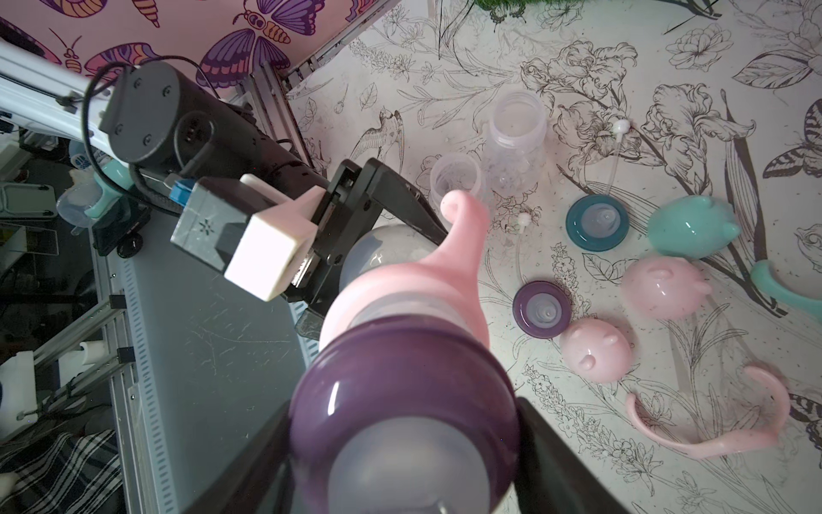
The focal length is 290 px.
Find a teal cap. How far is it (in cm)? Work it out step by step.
Pixel: (689, 227)
Opposite edges: (680, 198), (703, 257)
Apparent size = sqrt((703 - 680)**2 + (257 - 198)**2) = 63 px
Real size ~ 6.5 cm
Depth = focal length * real size / apparent size = 290 * 6.5 / 63 = 29.9 cm
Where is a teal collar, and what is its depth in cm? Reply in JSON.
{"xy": [596, 222], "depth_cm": 34.5}
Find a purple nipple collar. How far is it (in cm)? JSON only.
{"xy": [400, 369], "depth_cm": 7.0}
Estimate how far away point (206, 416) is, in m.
0.523
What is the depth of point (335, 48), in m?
0.573
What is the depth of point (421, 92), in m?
0.482
